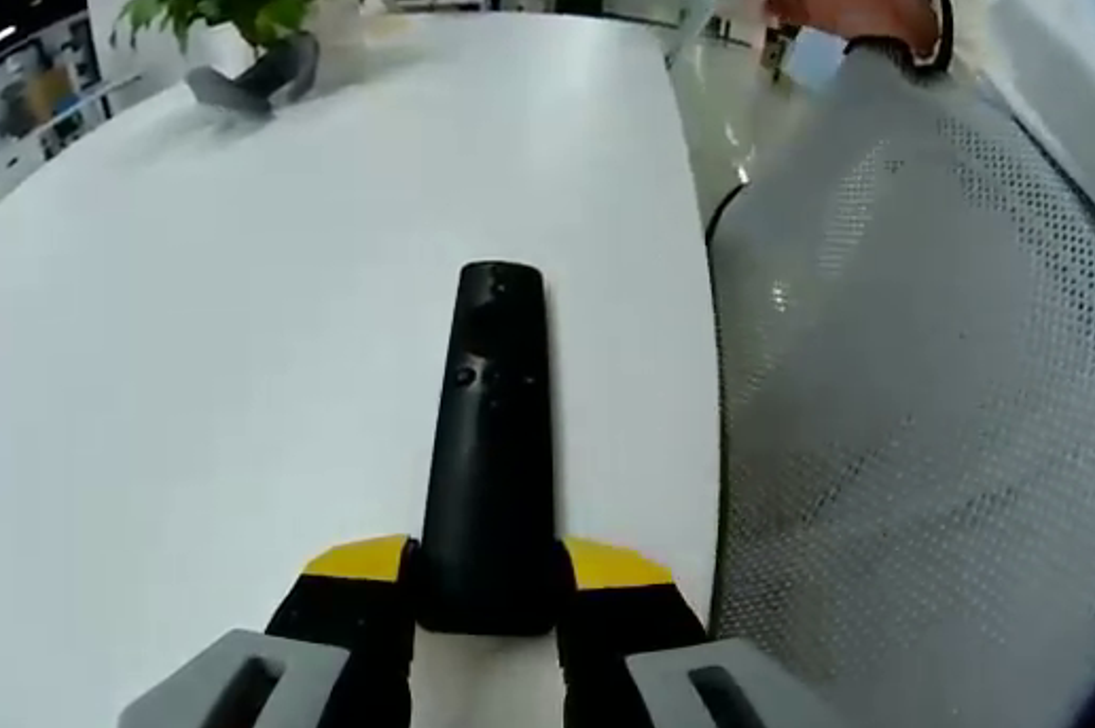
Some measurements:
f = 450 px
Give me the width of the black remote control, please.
3 cm
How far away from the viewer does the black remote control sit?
10 cm
